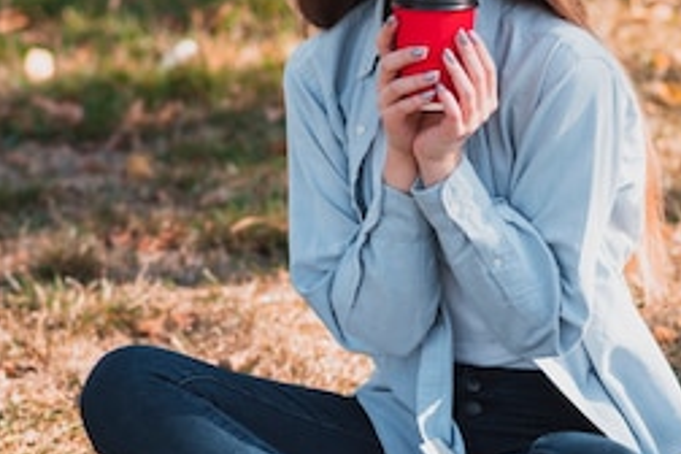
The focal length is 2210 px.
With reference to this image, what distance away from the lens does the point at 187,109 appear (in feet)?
17.2

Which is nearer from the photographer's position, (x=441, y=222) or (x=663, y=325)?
(x=441, y=222)

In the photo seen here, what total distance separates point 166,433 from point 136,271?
1.35 m

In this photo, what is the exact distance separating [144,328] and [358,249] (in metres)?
1.19

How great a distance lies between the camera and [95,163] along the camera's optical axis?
4996 millimetres

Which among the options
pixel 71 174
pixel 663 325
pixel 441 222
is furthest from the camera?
pixel 71 174

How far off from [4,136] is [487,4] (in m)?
2.31

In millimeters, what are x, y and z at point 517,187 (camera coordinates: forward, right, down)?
(2993, 240, -53)

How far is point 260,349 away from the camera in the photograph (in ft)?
13.1

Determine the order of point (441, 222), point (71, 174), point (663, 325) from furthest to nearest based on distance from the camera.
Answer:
1. point (71, 174)
2. point (663, 325)
3. point (441, 222)

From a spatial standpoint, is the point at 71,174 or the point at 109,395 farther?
the point at 71,174

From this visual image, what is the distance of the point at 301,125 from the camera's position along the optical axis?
312cm

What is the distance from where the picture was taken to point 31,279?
168 inches

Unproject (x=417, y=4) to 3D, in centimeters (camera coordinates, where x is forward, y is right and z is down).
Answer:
(275, 10, -28)

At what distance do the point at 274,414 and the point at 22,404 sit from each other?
2.34ft

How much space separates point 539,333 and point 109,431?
2.07ft

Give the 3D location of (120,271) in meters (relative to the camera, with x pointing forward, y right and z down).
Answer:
(4.37, -0.43, 0.09)

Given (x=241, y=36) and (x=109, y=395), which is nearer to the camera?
(x=109, y=395)

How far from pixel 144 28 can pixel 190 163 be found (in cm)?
84

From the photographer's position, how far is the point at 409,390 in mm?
3102

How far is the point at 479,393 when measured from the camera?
121 inches

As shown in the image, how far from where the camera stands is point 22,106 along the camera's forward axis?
524cm

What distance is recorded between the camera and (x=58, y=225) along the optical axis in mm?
4610
